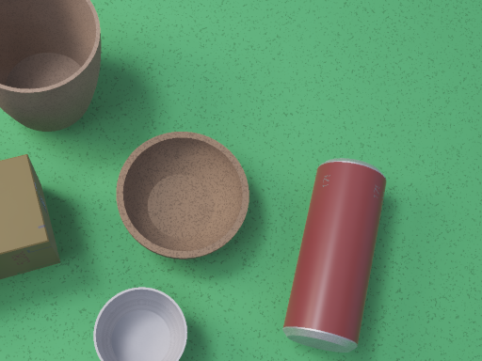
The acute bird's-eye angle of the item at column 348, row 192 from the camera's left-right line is 76°.
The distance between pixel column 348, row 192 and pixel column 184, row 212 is 125 millimetres.
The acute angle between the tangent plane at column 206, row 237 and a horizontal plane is 48°.
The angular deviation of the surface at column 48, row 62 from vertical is 90°.
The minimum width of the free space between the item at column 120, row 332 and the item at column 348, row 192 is 69 millimetres.
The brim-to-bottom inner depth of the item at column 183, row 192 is 32 millimetres.
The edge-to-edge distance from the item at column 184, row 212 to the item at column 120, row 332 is 25 millimetres.
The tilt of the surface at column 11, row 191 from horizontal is 0°.
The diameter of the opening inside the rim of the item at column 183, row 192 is 85 millimetres.
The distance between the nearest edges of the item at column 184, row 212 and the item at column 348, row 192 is 46 millimetres.
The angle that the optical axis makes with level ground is 70°.
